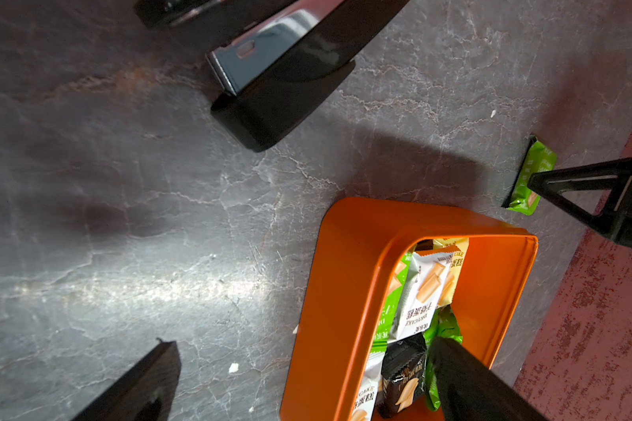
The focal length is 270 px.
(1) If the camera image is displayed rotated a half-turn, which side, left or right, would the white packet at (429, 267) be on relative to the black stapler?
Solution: left
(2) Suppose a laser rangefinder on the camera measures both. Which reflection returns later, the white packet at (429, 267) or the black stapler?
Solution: the white packet
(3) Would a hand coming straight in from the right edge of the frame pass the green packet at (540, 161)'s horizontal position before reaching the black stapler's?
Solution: yes
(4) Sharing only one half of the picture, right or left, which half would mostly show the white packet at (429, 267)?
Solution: right
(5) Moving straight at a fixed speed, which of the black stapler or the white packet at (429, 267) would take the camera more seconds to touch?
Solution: the white packet
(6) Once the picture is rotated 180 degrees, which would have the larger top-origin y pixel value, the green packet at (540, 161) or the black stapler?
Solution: the black stapler
